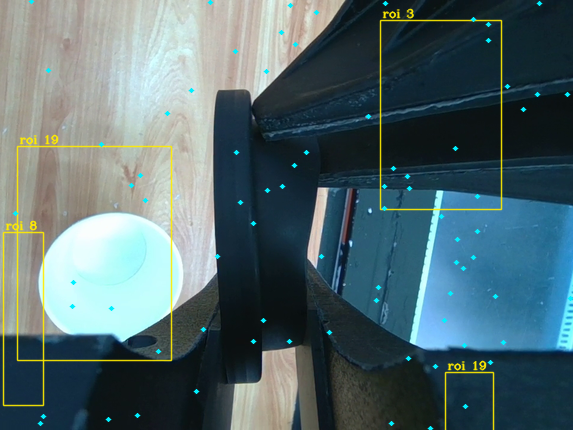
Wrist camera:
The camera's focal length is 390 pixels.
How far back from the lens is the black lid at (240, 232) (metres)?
Around 0.081 meters.

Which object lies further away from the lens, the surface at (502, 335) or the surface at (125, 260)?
The surface at (502, 335) is farther.

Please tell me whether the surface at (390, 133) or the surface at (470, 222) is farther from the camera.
The surface at (470, 222) is deeper.

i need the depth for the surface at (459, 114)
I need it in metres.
It's about 0.090 meters away.

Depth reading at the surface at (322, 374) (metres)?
It's roughly 0.074 meters from the lens.

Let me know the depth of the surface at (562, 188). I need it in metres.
Its depth is about 0.079 meters.

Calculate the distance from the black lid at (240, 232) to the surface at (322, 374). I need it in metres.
My estimate is 0.032 meters.

